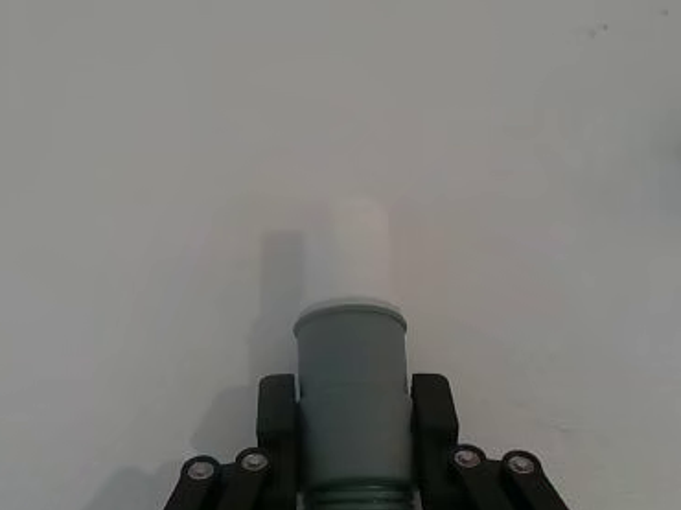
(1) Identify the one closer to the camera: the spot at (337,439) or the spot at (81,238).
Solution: The spot at (337,439)
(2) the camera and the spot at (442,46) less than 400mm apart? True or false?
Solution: True
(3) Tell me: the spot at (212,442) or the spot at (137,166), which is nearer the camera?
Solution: The spot at (212,442)
